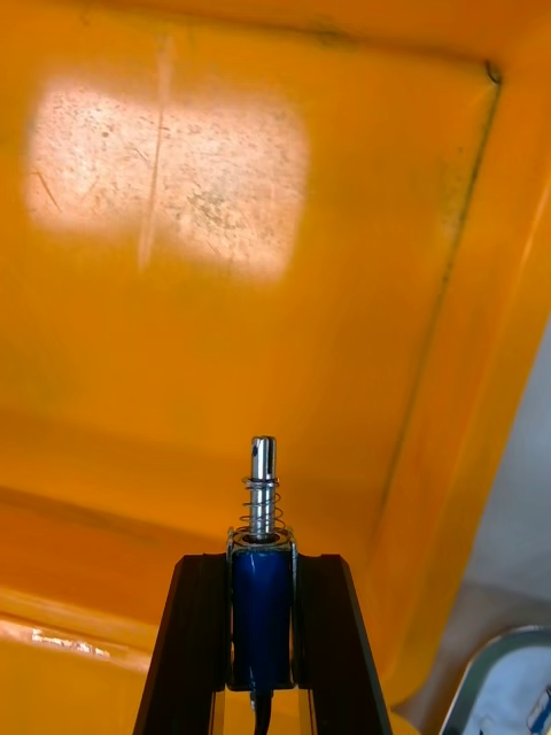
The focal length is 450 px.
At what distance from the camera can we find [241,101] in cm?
21.2

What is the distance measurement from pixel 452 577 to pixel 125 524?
18.1cm

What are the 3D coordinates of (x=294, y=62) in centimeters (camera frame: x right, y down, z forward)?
(1.4, -13.6, 20.6)

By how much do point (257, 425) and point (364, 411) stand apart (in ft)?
0.191

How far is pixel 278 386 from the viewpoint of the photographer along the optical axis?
0.242 meters

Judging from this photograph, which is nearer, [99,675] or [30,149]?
[30,149]

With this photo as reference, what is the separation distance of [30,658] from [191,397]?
0.226 m

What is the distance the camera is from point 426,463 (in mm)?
203

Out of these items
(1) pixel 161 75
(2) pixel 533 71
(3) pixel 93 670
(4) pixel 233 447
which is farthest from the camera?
(3) pixel 93 670

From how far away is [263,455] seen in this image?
0.333 feet

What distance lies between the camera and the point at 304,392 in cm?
24.1

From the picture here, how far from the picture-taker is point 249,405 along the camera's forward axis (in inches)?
9.72

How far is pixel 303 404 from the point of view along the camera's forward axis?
243mm

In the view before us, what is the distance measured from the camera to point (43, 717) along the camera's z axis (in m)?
0.315

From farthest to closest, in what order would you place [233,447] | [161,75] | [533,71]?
[233,447] → [161,75] → [533,71]

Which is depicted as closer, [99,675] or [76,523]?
[76,523]

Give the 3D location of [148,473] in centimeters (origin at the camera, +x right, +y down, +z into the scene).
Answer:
(-6.8, 6.9, 26.3)

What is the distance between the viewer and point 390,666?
19.6 centimetres

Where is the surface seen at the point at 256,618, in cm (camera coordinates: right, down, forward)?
(-0.2, 5.3, 9.1)

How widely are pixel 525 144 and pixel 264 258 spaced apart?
119 mm

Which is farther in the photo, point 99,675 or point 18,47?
point 99,675

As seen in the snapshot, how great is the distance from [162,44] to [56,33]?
0.053 meters

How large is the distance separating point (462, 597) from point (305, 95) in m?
0.282
